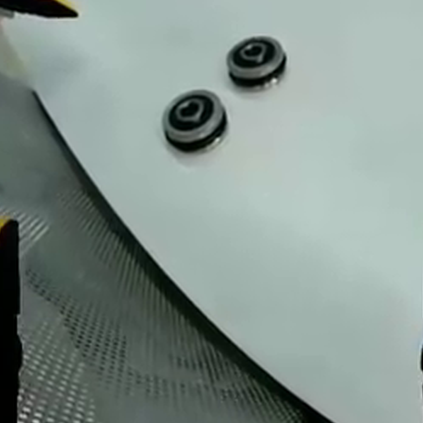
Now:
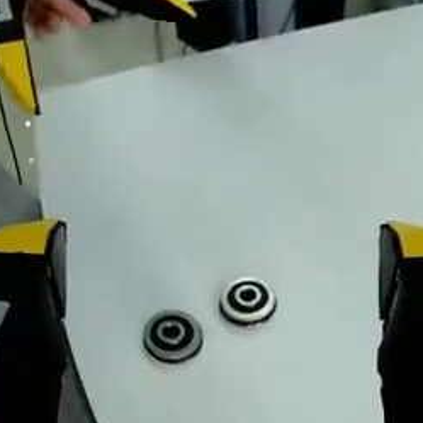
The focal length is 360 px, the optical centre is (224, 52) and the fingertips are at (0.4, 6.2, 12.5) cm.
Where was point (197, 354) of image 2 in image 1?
[221, 131]
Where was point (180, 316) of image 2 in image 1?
[196, 94]
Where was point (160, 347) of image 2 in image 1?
[181, 129]
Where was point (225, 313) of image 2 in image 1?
[235, 77]
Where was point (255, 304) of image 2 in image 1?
[263, 58]
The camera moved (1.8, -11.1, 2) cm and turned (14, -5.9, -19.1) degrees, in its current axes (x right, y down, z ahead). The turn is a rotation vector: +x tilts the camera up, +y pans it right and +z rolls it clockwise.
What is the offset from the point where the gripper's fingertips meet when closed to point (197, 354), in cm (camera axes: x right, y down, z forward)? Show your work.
Same point in image 1: (221, 131)
Lens distortion: too large to triangulate
Depth by eye ≈ 19.1 cm
Right of the camera ≈ -1.9 cm
Down from the camera ≈ 21.8 cm
Offset = (right, down, depth) - fingertips = (-1.9, 21.8, 19.1) - (0.4, 6.2, 12.5) = (-2.3, 15.6, 6.6) cm
Would closing now pinch that exact spot? no
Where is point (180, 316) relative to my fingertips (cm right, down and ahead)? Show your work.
Same point in image 1: (196, 94)
Lens distortion: too large to triangulate
Depth by eye ≈ 20.8 cm
Right of the camera ≈ -3.1 cm
Down from the camera ≈ 19.1 cm
Offset = (right, down, depth) - fingertips = (-3.1, 19.1, 20.8) - (0.4, 6.2, 12.5) = (-3.5, 12.9, 8.3) cm
Would closing now pinch that exact spot? no
